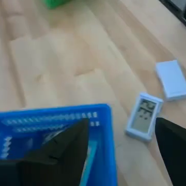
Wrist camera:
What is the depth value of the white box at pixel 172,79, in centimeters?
about 24.6cm
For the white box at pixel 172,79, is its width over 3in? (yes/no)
no
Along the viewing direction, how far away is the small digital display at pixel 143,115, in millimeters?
about 228mm
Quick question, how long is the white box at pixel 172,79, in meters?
about 0.062m
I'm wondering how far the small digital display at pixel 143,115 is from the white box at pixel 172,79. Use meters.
about 0.072m
